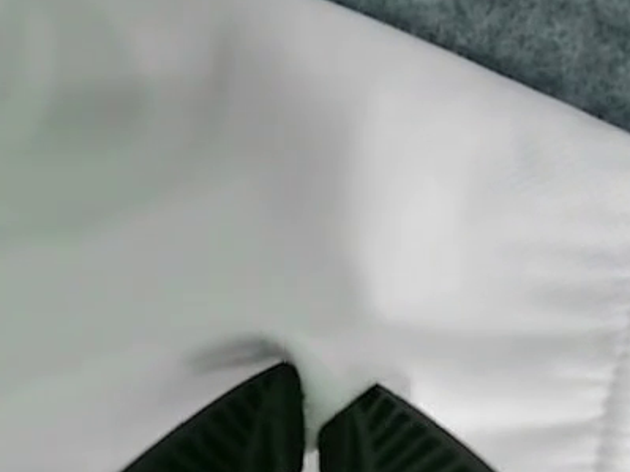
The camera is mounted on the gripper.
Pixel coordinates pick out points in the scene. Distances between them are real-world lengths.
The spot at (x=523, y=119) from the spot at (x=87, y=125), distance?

Roughly 84 mm.

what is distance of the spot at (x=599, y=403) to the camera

The depth is 134 mm.

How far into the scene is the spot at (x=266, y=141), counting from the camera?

About 139 mm from the camera.

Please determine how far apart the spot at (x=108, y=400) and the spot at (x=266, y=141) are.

It's about 57 mm.

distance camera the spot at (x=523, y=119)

Roughly 135 mm from the viewpoint.

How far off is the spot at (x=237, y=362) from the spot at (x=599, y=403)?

Looks like 70 mm.

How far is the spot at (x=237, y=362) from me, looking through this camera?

The camera is 139 mm from the spot at (x=237, y=362).

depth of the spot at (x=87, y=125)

Maybe 143 mm.

